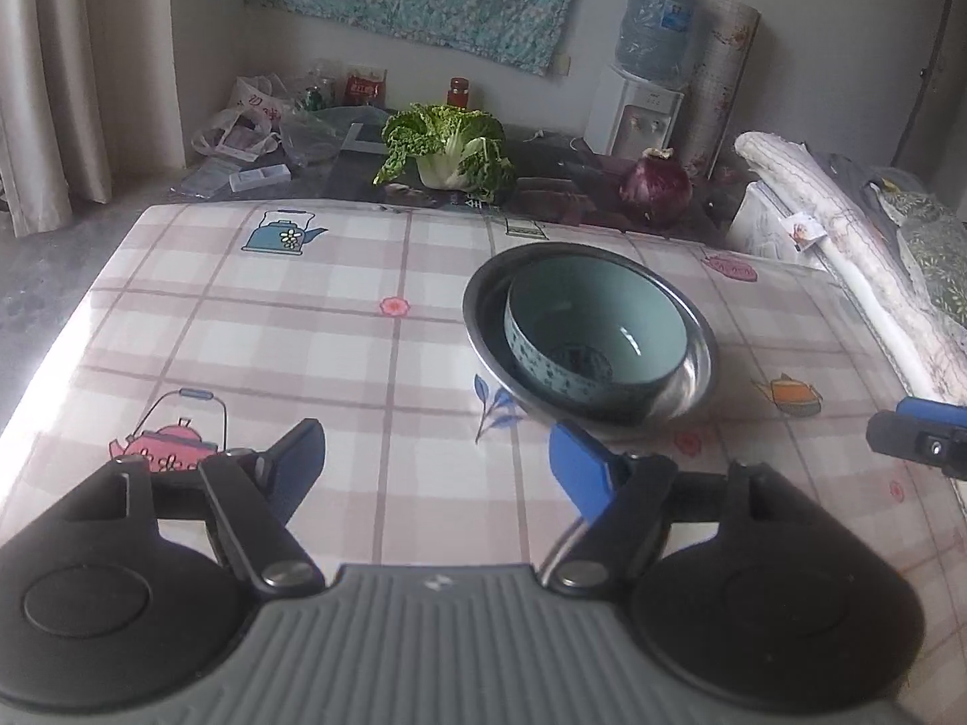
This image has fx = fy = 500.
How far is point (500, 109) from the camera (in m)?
1.93
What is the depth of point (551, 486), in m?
0.26
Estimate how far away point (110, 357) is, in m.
0.29
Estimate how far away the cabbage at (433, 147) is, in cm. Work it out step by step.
Physical size ~ 14.1 cm
Edges: (384, 141), (507, 158)
Size in the image = sqrt((507 - 384)**2 + (158 - 141)**2) = 124 px
Distance = focal length * physical size / size in the image = 500 * 14.1 / 124 = 56.9 cm
